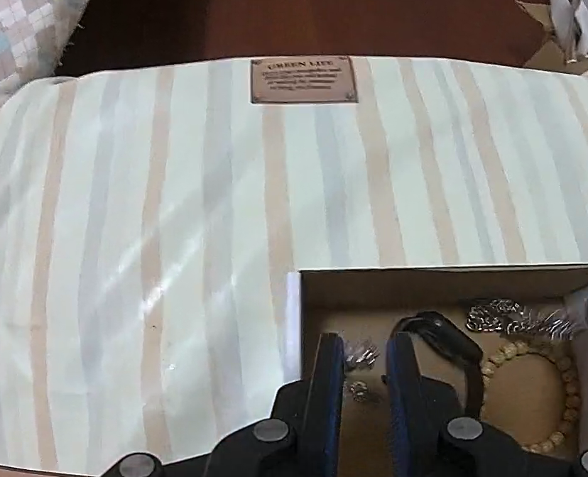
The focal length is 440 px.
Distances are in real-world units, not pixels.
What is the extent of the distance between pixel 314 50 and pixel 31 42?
0.675 m

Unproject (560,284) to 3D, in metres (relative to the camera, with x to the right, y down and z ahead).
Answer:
(0.148, 0.027, 0.210)

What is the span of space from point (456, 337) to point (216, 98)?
0.724ft

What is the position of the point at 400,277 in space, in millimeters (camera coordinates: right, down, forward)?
(48, 18, 192)

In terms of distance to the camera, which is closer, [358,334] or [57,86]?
[358,334]

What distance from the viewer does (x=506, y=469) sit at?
0.058 metres

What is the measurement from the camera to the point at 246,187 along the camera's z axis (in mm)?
270

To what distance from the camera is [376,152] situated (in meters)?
0.278

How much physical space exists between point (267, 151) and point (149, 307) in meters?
0.122

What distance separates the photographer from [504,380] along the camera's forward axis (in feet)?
0.741

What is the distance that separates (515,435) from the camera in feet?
0.703

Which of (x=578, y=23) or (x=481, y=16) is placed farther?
(x=481, y=16)

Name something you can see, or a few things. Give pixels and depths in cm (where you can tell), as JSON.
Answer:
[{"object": "striped cream cloth", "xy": [214, 233], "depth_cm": 26.0}, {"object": "wooden bead bracelet", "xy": [555, 392]}, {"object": "silver chain", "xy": [505, 318]}, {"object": "open cardboard box", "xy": [470, 275], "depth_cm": 19.0}, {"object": "black band", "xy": [445, 337]}]

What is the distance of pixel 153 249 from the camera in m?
0.256

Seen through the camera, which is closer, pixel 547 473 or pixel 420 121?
pixel 547 473

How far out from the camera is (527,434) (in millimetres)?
214

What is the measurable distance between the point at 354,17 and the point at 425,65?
2.442ft

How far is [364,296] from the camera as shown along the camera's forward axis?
8.61 inches
